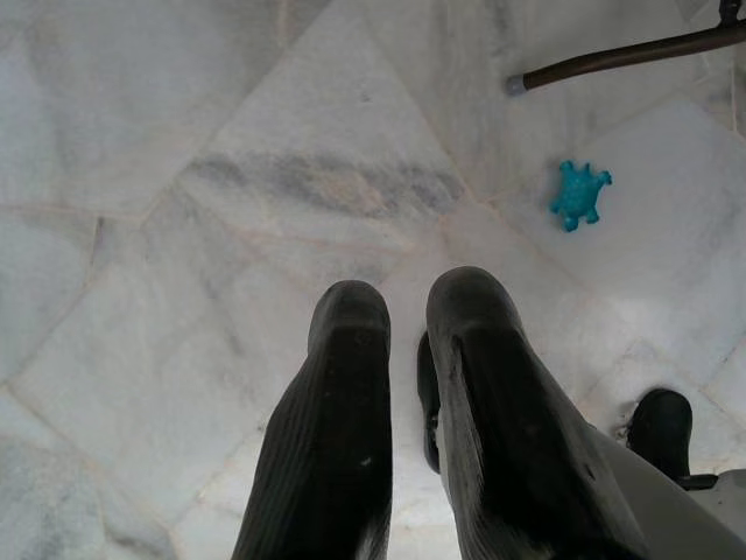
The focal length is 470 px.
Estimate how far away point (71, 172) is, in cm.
67.6
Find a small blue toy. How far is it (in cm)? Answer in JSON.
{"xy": [581, 186], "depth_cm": 61.8}
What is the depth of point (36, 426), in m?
0.669
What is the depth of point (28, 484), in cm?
66.8
